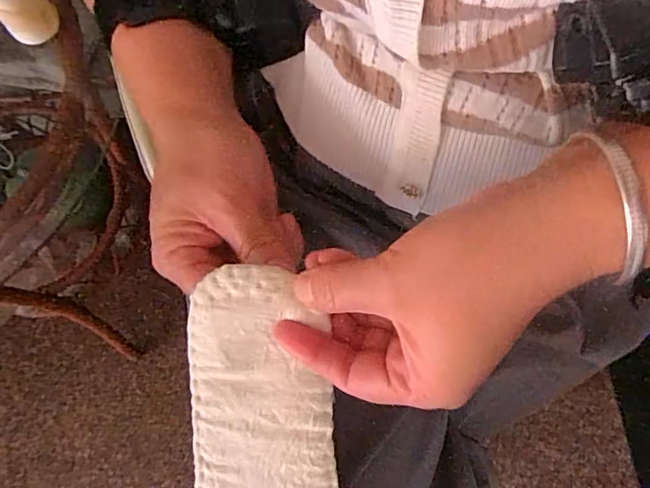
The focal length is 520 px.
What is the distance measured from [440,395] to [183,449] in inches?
32.19

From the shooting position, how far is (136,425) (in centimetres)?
91.6

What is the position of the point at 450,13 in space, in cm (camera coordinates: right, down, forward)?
(4.3, -7.7, 18.2)

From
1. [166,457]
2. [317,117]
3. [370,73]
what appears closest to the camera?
[370,73]

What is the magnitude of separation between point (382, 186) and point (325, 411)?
0.412 ft

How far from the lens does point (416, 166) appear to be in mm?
271

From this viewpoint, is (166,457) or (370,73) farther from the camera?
(166,457)

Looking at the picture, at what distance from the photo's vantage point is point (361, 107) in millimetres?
270

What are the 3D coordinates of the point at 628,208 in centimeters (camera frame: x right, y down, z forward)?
(9.7, -1.1, 16.2)

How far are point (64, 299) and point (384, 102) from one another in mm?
652

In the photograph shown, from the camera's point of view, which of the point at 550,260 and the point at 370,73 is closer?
the point at 550,260

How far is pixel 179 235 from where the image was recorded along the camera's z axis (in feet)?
0.85

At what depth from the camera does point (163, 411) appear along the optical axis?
3.004ft

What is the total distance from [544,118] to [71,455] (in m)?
0.96

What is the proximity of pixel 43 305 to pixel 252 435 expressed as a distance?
600 millimetres

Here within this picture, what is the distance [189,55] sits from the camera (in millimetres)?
285

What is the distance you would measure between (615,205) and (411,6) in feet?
0.31

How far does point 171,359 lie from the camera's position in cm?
93.8

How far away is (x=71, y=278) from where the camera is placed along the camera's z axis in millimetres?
758

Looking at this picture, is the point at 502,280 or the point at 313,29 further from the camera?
the point at 313,29

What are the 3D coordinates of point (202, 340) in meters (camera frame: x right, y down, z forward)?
(-0.055, 0.044, 0.236)

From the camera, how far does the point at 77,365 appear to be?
957 millimetres

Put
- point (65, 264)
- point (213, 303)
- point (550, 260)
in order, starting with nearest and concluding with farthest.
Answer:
point (550, 260) → point (213, 303) → point (65, 264)
